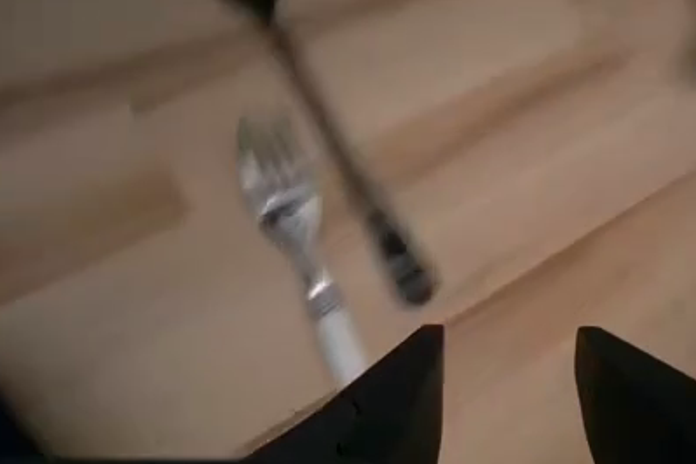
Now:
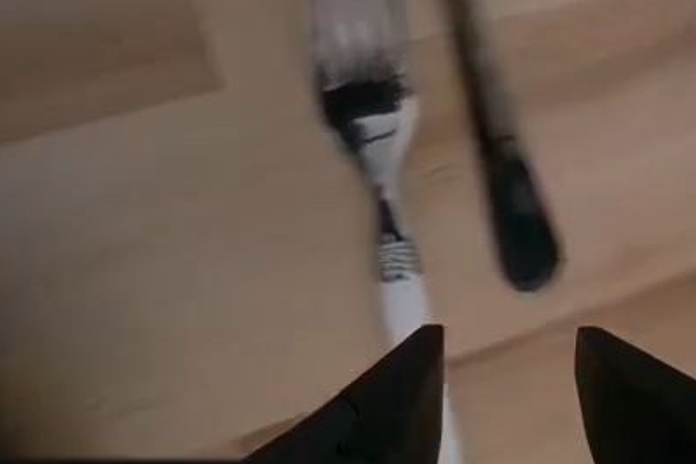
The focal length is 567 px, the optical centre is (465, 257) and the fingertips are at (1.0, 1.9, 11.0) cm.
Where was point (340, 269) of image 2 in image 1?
[285, 318]
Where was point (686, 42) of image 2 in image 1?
[485, 127]
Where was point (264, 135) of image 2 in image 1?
[222, 242]
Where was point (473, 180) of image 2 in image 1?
[363, 243]
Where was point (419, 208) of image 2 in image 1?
[332, 267]
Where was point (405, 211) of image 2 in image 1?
[323, 271]
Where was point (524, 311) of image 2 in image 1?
[422, 320]
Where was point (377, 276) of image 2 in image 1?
[312, 317]
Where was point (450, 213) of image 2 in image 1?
[352, 267]
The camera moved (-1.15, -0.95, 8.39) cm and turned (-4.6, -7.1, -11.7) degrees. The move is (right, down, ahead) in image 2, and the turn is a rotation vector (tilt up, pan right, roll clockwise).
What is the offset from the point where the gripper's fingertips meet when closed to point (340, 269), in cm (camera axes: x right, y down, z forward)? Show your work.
Match in image 1: (285, 318)
Lens distortion: small
With the camera's turn undone = (285, 318) rotated by (4.6, 7.1, 11.7) degrees = (356, 242)
Disparity in y = 242 - 269 = -27 px
Pixels from centre = 242 - 257 = -15 px
Depth = (focal length · move down - pixels from centre · move ahead) / disparity = (567 · (-0.95) - (-15) · 8.39) / (-27) = (-538.65 - (-125.85)) / (-27) = -412.8 / (-27) = 15.3 cm
Right of the camera = (x - centre x) · depth / focal length = (340 - 465) · 15.3 / 567 = -3.4 cm
Down from the camera = (y - centre y) · depth / focal length = (269 - 257) · 15.3 / 567 = 0.3 cm
From the fingertips = (right, down, depth) - fingertips = (-3.4, 0.3, 15.3) - (1.0, 1.9, 11.0) = (-4.4, -1.6, 4.3) cm
If I closed now, would that point be between the fingertips? no
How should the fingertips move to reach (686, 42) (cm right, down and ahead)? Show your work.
Match in image 1: (485, 127)
Lens distortion: small
With the camera's turn undone = (485, 127) rotated by (4.6, 7.1, 11.7) degrees = (589, 90)
Disparity in x = 589 - 686 = -97 px
Pixels from centre = 589 - 465 = 124 px
Depth = (focal length · move right - pixels from centre · move ahead) / disparity = (567 · (-1.15) - 124 · 8.39) / (-97) = (-652.05 - 1040.36) / (-97) = -1692.41 / (-97) = 17.4 cm
Right of the camera = (x - centre x) · depth / focal length = (686 - 465) · 17.4 / 567 = 6.8 cm
Down from the camera = (y - centre y) · depth / focal length = (42 - 257) · 17.4 / 567 = -6.6 cm
From the fingertips = (right, down, depth) - fingertips = (6.8, -6.6, 17.4) - (1.0, 1.9, 11.0) = (5.8, -8.5, 6.4) cm
If I closed now, would that point be between the fingertips? no
